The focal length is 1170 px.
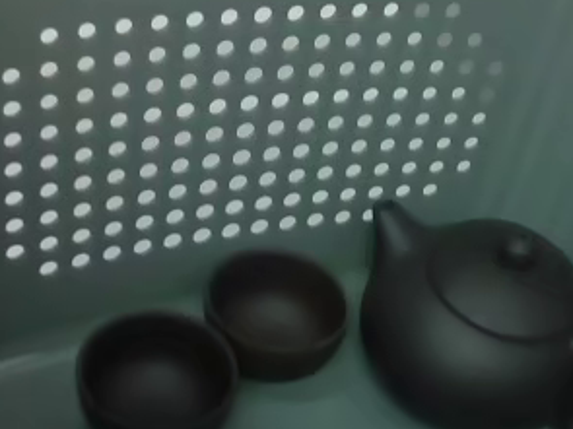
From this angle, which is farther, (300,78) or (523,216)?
(523,216)

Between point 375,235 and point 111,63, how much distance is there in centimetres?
11.8

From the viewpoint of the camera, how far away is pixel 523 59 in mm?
388

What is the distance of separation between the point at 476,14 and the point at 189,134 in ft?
0.319

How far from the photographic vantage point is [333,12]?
0.353m

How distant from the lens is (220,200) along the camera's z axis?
1.248 feet

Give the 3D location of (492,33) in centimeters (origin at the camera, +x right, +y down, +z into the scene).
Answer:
(6.6, -5.8, 37.8)

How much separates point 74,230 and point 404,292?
10.6 cm

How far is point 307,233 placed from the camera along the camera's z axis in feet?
1.326

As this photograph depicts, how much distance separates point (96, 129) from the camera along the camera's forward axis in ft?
1.125

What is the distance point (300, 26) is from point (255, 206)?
6.7cm

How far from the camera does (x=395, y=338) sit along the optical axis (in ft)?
1.241

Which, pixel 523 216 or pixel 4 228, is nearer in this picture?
pixel 4 228

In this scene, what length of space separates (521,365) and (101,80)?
6.05 inches

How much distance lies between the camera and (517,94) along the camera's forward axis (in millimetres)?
398

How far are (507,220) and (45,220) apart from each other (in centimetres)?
16.7

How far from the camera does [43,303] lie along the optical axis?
0.379m

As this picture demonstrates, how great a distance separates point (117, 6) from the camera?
12.70 inches

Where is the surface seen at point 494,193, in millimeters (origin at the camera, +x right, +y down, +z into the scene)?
(75, -8, 422)

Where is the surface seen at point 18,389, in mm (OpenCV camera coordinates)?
(-85, 56, 382)
